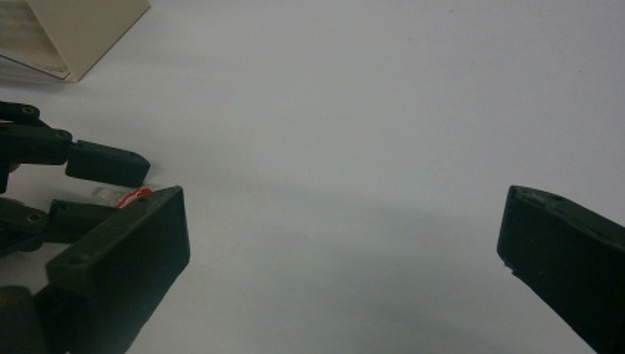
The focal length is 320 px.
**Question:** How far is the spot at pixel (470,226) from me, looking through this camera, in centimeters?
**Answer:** 15.5 cm

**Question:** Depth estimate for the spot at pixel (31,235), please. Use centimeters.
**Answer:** 13.5 cm

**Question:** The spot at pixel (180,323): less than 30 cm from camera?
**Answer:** Yep

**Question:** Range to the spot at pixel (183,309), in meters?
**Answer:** 0.151 m

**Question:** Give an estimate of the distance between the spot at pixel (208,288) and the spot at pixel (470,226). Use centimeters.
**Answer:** 13.1 cm

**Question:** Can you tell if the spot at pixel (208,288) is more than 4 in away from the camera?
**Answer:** Yep

